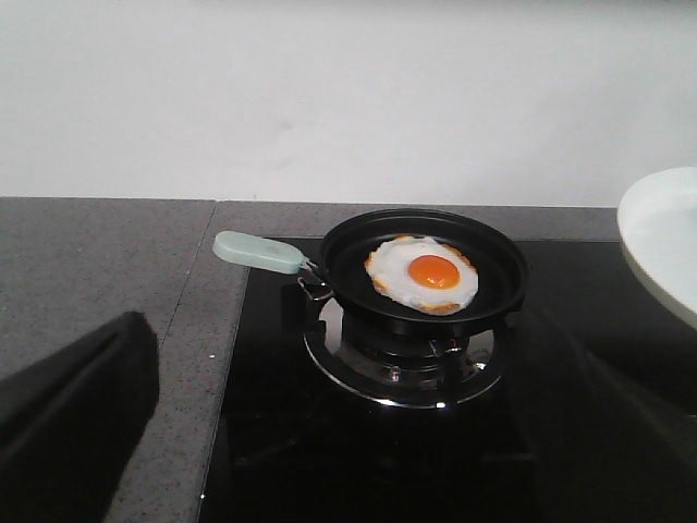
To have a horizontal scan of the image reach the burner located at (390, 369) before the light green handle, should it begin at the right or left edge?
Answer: Right.
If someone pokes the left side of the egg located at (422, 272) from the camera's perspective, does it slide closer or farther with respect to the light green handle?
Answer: Farther.
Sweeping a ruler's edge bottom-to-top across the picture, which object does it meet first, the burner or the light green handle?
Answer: The burner.
